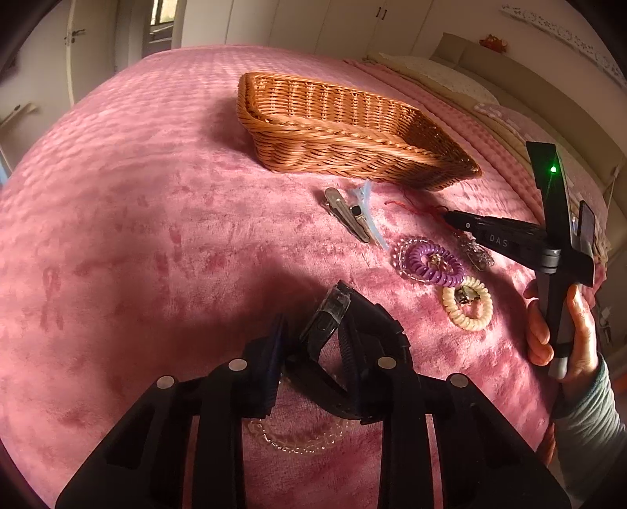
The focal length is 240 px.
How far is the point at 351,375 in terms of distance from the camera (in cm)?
7.8

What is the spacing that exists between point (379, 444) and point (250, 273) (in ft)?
0.418

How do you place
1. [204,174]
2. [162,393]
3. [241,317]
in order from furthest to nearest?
[204,174] > [241,317] > [162,393]

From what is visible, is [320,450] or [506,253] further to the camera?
[506,253]

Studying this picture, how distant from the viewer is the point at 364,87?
60.1cm

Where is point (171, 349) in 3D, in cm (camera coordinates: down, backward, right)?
(4.7, -10.4, -7.4)

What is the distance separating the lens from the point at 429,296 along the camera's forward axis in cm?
17.2

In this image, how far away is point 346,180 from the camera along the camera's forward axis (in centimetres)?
23.1

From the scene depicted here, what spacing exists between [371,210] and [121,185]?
0.230m

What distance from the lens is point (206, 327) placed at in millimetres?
117

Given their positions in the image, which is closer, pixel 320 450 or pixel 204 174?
pixel 320 450

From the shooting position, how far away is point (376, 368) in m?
0.076

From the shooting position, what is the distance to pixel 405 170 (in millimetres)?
228

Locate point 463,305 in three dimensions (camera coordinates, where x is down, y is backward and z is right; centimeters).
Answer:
(4.0, -17.4, 12.7)

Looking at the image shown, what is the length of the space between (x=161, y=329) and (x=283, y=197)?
13.5 centimetres

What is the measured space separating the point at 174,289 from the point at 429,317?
17.3 cm

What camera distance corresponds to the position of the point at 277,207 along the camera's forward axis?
18.4 cm

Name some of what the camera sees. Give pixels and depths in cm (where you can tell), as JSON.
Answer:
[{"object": "wicker basket", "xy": [345, 129]}, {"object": "silver clip", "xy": [347, 213], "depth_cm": 19.2}, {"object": "purple coil band", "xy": [433, 266]}, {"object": "cream coil band", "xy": [468, 303]}, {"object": "bed", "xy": [137, 196], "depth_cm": 15.5}]
